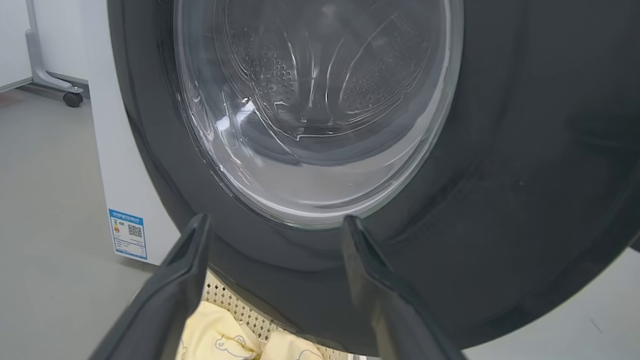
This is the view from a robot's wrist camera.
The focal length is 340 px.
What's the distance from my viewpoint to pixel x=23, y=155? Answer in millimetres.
803 millimetres
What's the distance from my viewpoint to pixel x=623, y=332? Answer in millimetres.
796 millimetres
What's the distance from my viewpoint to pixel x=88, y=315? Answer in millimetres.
517 millimetres
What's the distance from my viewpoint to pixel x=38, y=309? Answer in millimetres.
499 millimetres
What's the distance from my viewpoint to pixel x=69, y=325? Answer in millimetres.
494 millimetres
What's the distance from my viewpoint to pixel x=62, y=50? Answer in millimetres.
1047 millimetres
